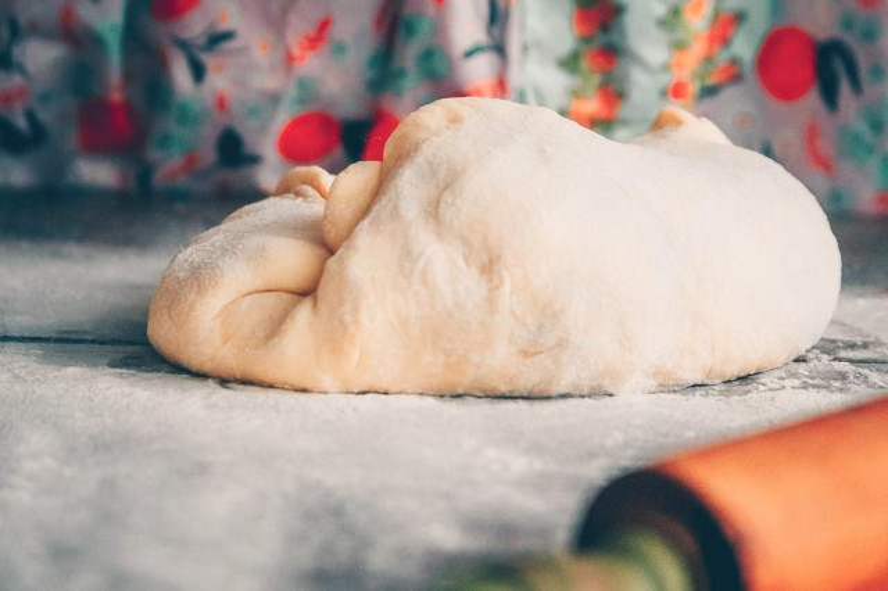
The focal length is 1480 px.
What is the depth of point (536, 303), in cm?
51.3
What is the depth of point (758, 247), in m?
0.548
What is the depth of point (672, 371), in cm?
53.1
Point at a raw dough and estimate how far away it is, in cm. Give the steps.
Location: (509, 265)
Endpoints: (160, 287), (831, 243)
Span in the image = sqrt((831 - 160)**2 + (287 - 243)**2) = 672 px
True span ~ 24.0 cm
Distance = focal length * true span / span in the image = 1480 * 24.0 / 672 = 52.9 cm
